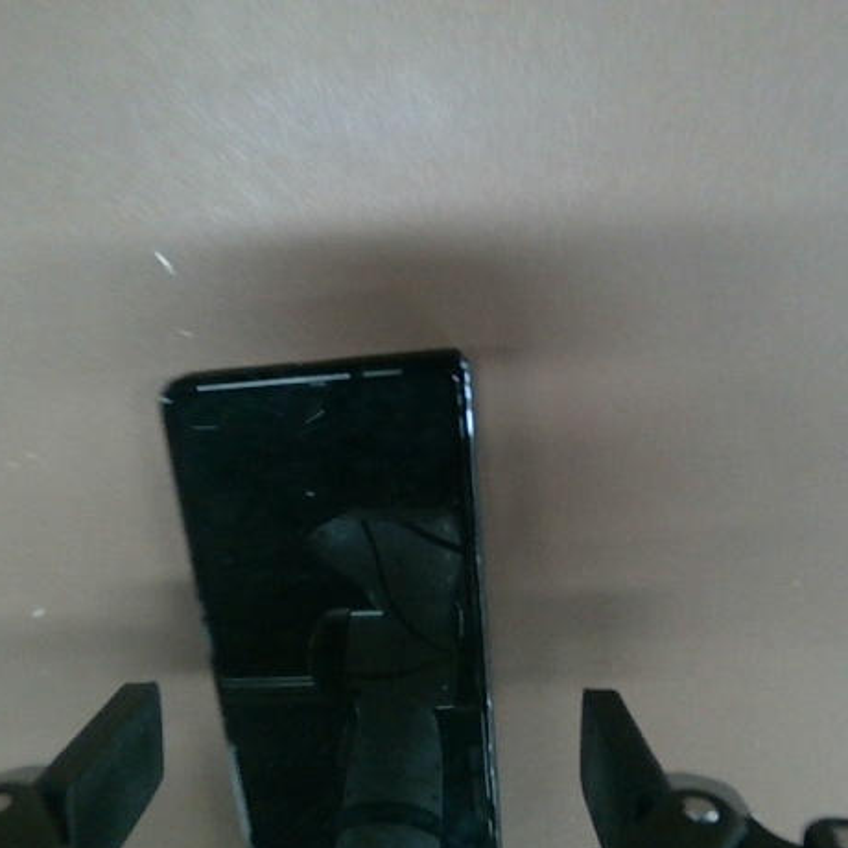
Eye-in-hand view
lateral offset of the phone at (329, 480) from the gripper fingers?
10 mm left
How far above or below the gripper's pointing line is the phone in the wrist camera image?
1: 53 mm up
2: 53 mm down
1
